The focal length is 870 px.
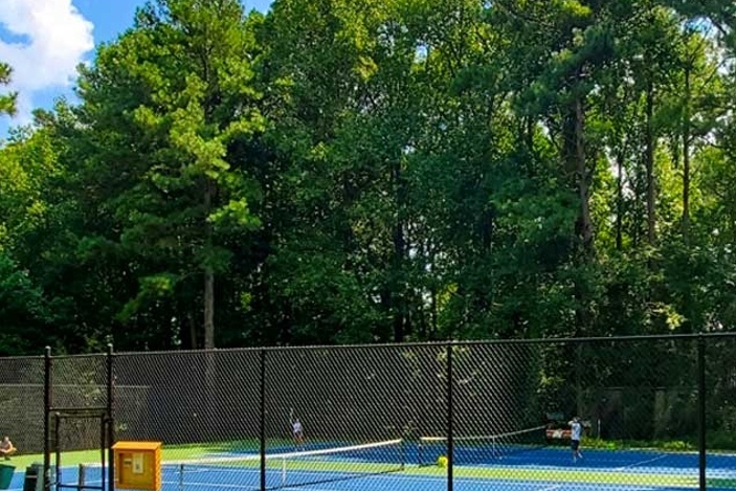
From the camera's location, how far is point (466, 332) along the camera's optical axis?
35.6m

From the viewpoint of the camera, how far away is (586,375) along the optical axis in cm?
2543

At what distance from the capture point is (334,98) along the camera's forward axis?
42.0 meters

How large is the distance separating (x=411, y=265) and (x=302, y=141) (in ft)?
23.8

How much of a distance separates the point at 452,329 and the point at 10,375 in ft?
58.6

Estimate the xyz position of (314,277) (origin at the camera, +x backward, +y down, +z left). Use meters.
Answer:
(-36.49, 1.37, 2.24)

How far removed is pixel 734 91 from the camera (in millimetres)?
33464

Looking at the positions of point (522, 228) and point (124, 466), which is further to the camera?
point (522, 228)

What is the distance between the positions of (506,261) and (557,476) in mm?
15396

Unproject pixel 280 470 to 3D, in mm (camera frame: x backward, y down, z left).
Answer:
(-21495, 5634, 2203)

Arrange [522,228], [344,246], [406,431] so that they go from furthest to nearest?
[344,246]
[522,228]
[406,431]

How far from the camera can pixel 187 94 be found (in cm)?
3658

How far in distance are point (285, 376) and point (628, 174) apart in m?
24.7

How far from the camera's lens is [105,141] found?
37.5 m

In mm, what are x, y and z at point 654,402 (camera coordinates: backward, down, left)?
(-23430, 4235, -7724)

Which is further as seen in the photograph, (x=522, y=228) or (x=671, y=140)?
(x=671, y=140)

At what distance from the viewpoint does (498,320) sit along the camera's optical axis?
110 feet

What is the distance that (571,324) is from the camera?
33.2 m

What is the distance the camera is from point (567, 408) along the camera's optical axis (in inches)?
991

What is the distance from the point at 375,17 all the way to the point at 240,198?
12.2 m

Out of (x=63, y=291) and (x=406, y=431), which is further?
(x=63, y=291)

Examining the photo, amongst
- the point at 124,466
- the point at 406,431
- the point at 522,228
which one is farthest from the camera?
the point at 522,228

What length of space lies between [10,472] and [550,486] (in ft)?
35.6
